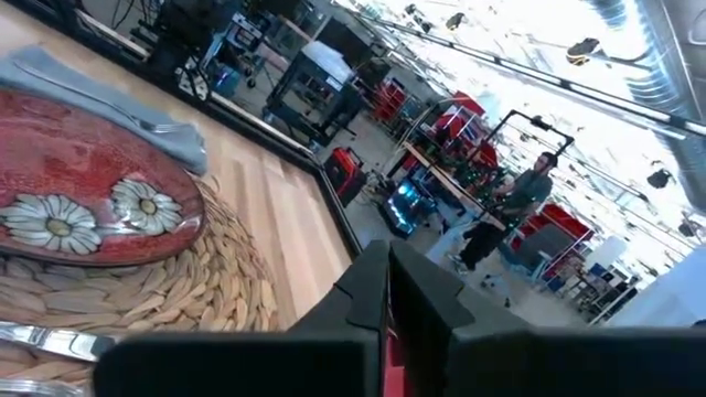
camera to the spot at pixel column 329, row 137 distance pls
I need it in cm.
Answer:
It's roughly 279.6 cm from the lens.
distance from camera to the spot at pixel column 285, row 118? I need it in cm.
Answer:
It's 273.9 cm away.
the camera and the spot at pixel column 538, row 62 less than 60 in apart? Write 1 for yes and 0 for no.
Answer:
0
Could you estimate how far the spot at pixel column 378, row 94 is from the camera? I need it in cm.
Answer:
It's roughly 357.7 cm from the lens.
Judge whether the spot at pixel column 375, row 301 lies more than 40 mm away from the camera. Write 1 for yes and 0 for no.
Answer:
1
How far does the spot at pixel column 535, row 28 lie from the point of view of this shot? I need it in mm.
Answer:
2868 mm from the camera.
